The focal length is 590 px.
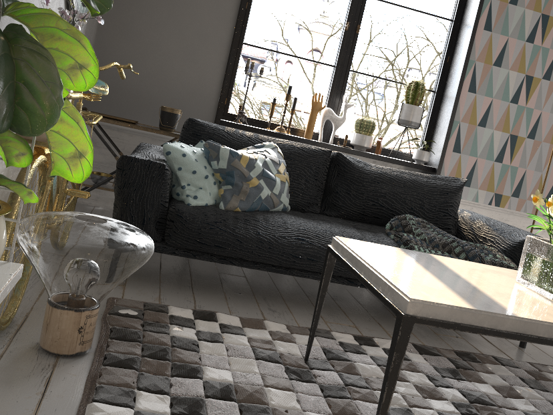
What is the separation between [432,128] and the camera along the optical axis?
15.8ft

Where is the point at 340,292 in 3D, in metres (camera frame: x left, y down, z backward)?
(-0.37, 0.49, -3.44)

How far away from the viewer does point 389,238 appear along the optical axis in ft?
10.2

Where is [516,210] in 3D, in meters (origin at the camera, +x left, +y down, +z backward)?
(-1.98, 0.03, -4.88)

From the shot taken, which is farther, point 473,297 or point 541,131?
point 541,131

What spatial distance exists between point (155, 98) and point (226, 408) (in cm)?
285

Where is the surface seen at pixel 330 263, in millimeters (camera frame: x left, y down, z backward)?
(-204, 209, -2231)

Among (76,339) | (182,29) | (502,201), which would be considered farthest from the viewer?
(502,201)

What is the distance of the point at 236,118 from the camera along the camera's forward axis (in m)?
4.40

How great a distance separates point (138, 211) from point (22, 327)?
770 millimetres

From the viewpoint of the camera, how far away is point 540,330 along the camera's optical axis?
64.7 inches

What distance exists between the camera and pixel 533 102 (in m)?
4.73

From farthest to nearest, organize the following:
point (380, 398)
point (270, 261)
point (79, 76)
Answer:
point (270, 261) > point (380, 398) > point (79, 76)

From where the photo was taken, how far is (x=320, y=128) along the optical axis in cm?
454

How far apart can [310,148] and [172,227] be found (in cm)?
104

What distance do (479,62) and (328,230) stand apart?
2445mm

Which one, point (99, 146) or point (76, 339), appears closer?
point (76, 339)

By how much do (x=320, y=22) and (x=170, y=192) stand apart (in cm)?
3398

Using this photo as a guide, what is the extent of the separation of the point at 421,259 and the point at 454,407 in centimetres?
55

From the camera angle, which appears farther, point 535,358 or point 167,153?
point 535,358

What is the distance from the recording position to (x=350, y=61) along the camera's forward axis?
459 cm

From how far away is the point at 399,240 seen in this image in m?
3.08

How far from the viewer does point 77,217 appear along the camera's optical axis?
82.7 inches
